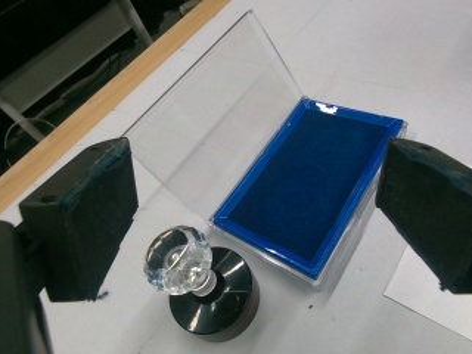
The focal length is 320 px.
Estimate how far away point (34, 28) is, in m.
1.360
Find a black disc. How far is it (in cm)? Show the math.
Pixel: (216, 316)
Endpoints: (190, 332), (248, 267)
Apparent size = sqrt((248 - 190)^2 + (332 - 267)^2) = 87 px
Real size ≈ 4.8 cm
Depth = focal length * real size / apparent size = 320 * 4.8 / 87 = 17.7 cm
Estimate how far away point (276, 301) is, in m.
0.196
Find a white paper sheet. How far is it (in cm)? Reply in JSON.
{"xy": [462, 313], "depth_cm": 16.5}
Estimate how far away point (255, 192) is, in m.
0.230
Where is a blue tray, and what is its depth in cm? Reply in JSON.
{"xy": [286, 210], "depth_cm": 21.5}
